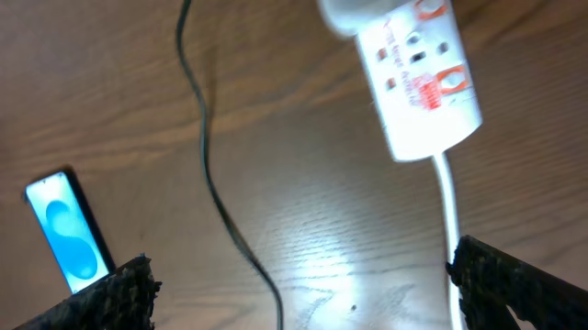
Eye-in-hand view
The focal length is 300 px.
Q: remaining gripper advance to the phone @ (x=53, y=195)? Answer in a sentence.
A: I'd say 22.1 centimeters.
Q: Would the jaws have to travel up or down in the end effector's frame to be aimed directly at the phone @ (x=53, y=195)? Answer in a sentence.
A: The gripper should go down.
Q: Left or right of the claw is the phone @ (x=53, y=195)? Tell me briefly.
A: Looks like left.
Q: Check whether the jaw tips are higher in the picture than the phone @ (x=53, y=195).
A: No.
